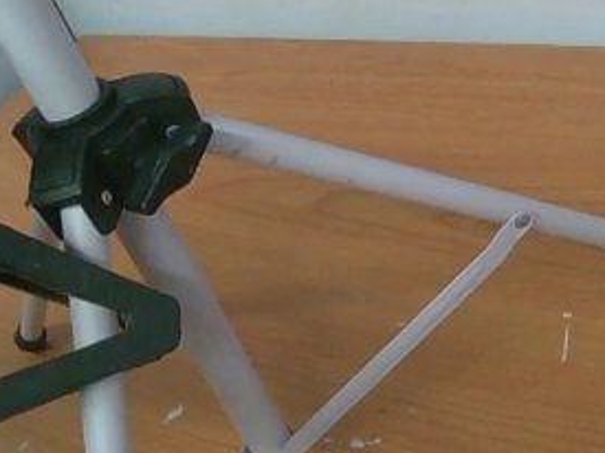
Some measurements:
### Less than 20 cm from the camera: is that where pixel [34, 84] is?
Nope.

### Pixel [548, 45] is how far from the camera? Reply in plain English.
64.8 cm or so.

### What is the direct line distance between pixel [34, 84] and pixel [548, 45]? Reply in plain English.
Roughly 48.3 cm.

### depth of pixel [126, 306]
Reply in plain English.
Its depth is about 24.9 cm.

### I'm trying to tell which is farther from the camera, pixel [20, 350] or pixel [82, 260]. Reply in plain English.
Pixel [20, 350] is further.

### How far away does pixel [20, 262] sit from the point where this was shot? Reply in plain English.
It's 23.6 cm away.

